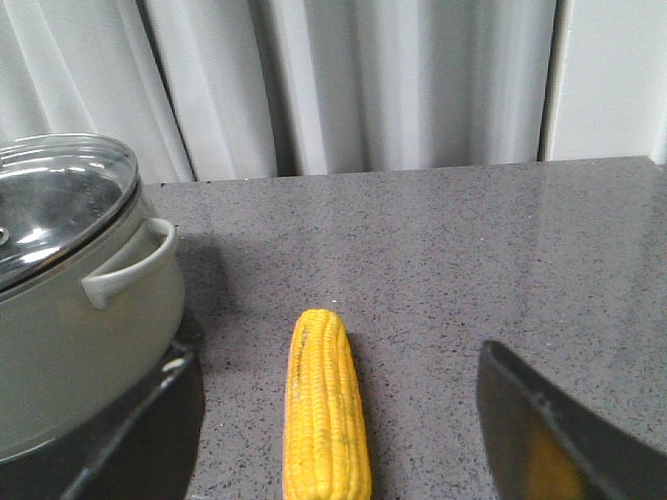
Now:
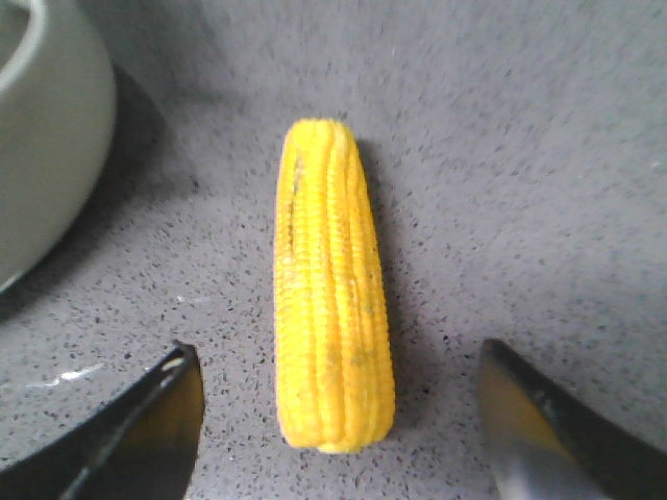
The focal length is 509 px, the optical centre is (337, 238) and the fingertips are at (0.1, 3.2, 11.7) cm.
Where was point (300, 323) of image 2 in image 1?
[303, 419]
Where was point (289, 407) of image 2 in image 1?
[292, 475]
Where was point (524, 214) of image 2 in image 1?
[463, 375]
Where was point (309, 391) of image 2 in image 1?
[308, 459]
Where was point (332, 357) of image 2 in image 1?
[325, 437]
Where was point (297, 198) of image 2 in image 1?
[304, 349]
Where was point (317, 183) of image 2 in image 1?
[317, 340]
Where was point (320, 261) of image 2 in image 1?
[318, 382]
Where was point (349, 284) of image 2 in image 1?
[338, 397]
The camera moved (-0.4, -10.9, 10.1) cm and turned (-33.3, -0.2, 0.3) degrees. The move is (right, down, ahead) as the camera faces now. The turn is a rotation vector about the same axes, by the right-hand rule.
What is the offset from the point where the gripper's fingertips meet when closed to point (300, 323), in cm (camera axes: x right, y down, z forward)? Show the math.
In image 1: (303, 419)
Lens distortion: small
With the camera's turn undone = (303, 419) rotated by (33.3, 0.2, -0.3) degrees = (306, 114)
Disparity in y = 114 - 323 = -209 px
Pixels from centre = 114 - 238 = -124 px
Depth = (focal length · move down - pixels from centre · move ahead) / disparity = (509 · (-10.9) - (-124) · 10.1) / (-209) = (-5548.1 - (-1252.4)) / (-209) = -4295.7 / (-209) = 20.6 cm
Right of the camera = (x - centre x) · depth / focal length = (300 - 337) · 20.6 / 509 = -1.5 cm
Down from the camera = (y - centre y) · depth / focal length = (323 - 238) · 20.6 / 509 = 3.4 cm
Offset = (right, down, depth) - fingertips = (-1.5, 3.4, 20.6) - (0.1, 3.2, 11.7) = (-1.6, 0.2, 8.9) cm
If I closed now, would that point be between the fingertips? no
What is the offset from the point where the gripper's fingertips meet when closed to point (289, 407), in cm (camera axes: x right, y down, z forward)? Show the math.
In image 1: (292, 475)
Lens distortion: small
With the camera's turn undone = (292, 475) rotated by (33.3, 0.2, -0.3) degrees = (298, 164)
Disparity in y = 164 - 407 = -243 px
Pixels from centre = 164 - 238 = -74 px
Depth = (focal length · move down - pixels from centre · move ahead) / disparity = (509 · (-10.9) - (-74) · 10.1) / (-243) = (-5548.1 - (-747.4)) / (-243) = -4800.7 / (-243) = 19.8 cm
Right of the camera = (x - centre x) · depth / focal length = (289 - 337) · 19.8 / 509 = -1.9 cm
Down from the camera = (y - centre y) · depth / focal length = (407 - 238) · 19.8 / 509 = 6.6 cm
Offset = (right, down, depth) - fingertips = (-1.9, 6.6, 19.8) - (0.1, 3.2, 11.7) = (-2.0, 3.4, 8.1) cm
If I closed now, would that point be between the fingertips? no
